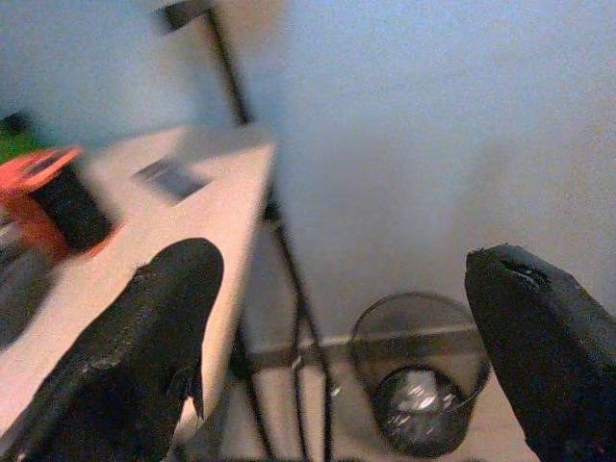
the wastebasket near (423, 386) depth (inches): 34
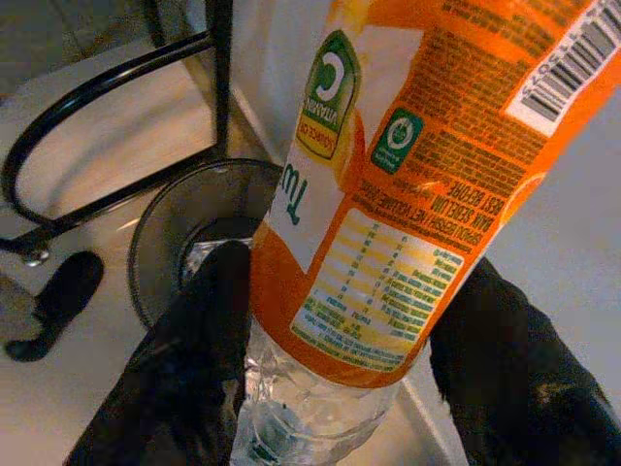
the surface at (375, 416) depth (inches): 4
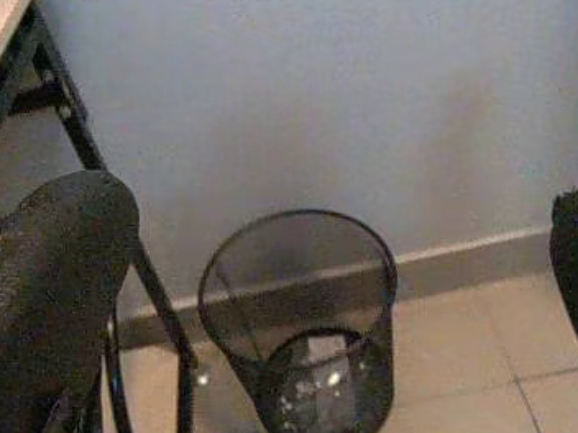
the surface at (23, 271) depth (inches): 3
